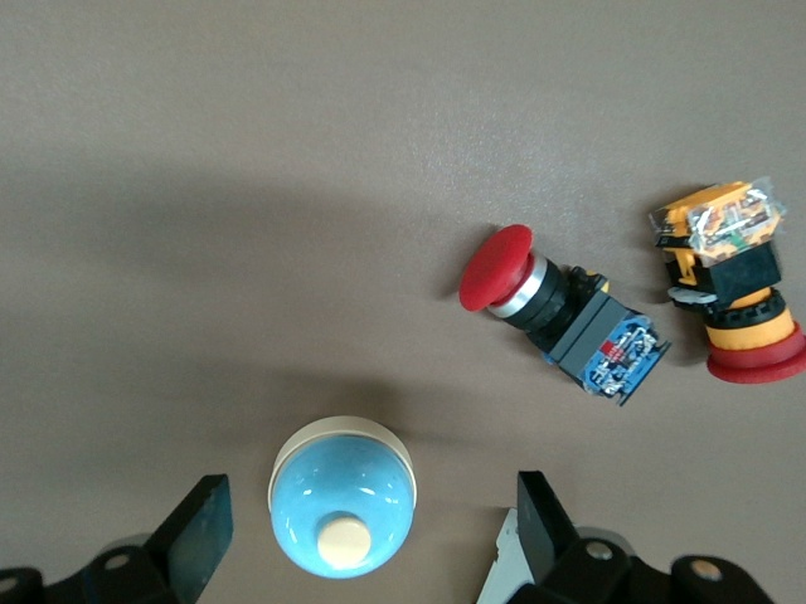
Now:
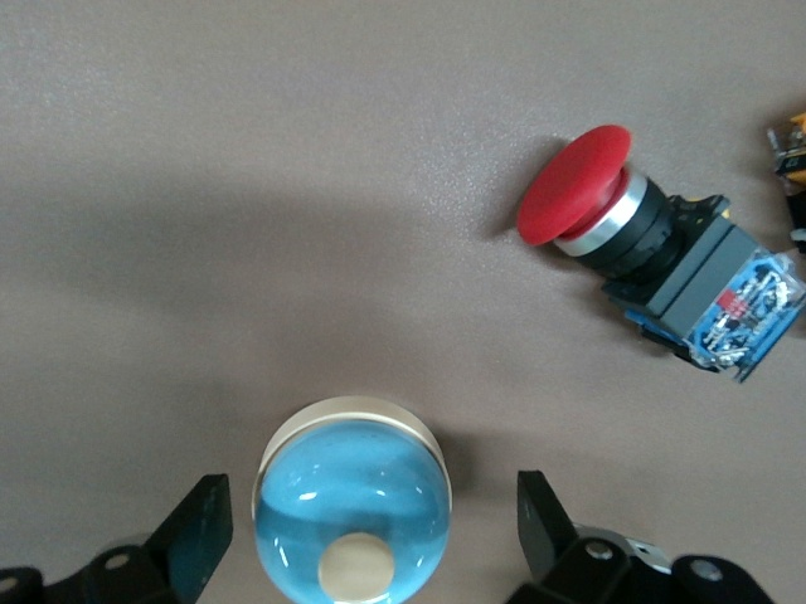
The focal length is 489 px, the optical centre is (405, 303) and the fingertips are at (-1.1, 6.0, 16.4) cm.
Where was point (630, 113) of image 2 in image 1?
[546, 203]
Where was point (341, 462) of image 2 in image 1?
[334, 467]
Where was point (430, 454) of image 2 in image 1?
[400, 462]
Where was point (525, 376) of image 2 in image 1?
[472, 399]
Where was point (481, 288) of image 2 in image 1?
[436, 335]
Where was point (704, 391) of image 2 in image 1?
[597, 409]
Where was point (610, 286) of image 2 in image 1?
[530, 335]
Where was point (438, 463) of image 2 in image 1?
[406, 468]
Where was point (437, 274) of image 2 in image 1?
[404, 325]
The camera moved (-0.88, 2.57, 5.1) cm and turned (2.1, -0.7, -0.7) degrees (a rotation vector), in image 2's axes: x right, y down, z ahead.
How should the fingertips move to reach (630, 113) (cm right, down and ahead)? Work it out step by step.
In image 1: (546, 203)
Lens distortion: small
Corrected for the turn = (546, 203) rotated by (-2.1, 0.7, 0.7) degrees = (553, 223)
Shift in y = 223 - 113 = 110 px
Pixels from centre = 223 - 303 = -80 px
Depth = (focal length * move down - pixels from centre * move ahead) / shift = (489 * 2.57 - (-80) * 5.1) / 110 = (1256.73 - (-408)) / 110 = 1664.73 / 110 = 15.1 cm
Right of the camera = (x - centre x) * depth / focal length = (630 - 405) * 15.1 / 489 = 6.9 cm
Down from the camera = (y - centre y) * depth / focal length = (113 - 303) * 15.1 / 489 = -5.9 cm
From the fingertips = (right, down, depth) - fingertips = (6.9, -5.9, 15.1) - (-1.1, 6.0, 16.4) = (8.0, -11.9, -1.3) cm
Between the fingers? no
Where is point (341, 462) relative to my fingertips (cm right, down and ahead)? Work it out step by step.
In image 1: (334, 467)
Lens distortion: small
Corrected for the turn = (334, 467) rotated by (-2.1, 0.7, 0.7) degrees = (337, 486)
Shift in y = 486 - 462 = 24 px
Pixels from centre = 486 - 303 = 183 px
Depth = (focal length * move down - pixels from centre * move ahead) / shift = (489 * 2.57 - 183 * 5.1) / 24 = (1256.73 - 933.3) / 24 = 323.43 / 24 = 13.5 cm
Right of the camera = (x - centre x) * depth / focal length = (341 - 405) * 13.5 / 489 = -1.8 cm
Down from the camera = (y - centre y) * depth / focal length = (462 - 303) * 13.5 / 489 = 4.4 cm
From the fingertips = (right, down, depth) - fingertips = (-1.8, 4.4, 13.5) - (-1.1, 6.0, 16.4) = (-0.7, -1.6, -2.9) cm
Between the fingers? no
